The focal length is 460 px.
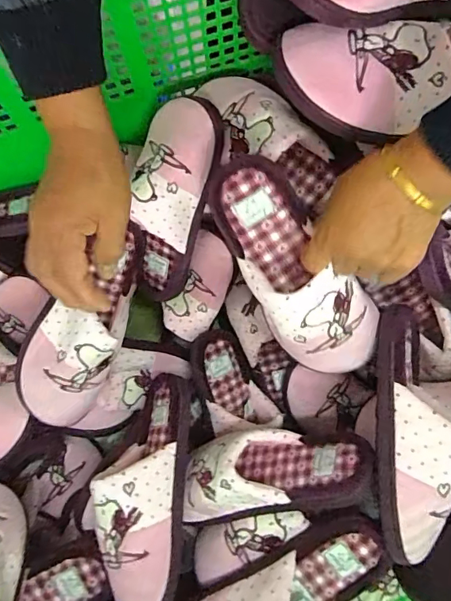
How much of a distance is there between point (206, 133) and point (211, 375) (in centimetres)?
29.7

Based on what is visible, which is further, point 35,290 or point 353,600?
point 35,290

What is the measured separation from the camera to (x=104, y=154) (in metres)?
0.339

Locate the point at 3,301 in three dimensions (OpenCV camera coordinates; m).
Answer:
(-0.294, 0.001, 0.613)

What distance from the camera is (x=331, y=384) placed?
1.952ft

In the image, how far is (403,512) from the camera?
41.4cm

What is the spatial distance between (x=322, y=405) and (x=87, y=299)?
1.183 ft

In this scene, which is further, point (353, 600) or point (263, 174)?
point (353, 600)

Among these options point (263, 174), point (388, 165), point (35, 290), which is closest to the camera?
point (388, 165)

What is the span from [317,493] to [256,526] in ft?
0.289

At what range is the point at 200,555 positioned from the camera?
1.677ft

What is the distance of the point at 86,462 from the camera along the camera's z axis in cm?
66.2

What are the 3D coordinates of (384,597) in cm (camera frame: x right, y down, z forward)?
(16.6, 31.1, 48.8)

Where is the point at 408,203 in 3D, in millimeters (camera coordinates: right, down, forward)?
(133, -71, 330)

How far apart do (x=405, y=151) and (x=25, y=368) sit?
1.395 ft

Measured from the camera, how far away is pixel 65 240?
0.342 meters

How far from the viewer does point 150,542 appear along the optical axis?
0.462m

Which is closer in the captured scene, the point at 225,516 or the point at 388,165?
the point at 388,165

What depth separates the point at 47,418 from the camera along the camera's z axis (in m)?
0.511

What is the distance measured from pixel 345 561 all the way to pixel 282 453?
0.378ft

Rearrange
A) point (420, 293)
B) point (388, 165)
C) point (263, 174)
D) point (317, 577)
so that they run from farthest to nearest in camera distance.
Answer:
point (420, 293) → point (317, 577) → point (263, 174) → point (388, 165)

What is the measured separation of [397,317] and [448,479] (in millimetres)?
152

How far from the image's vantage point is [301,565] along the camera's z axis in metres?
0.460
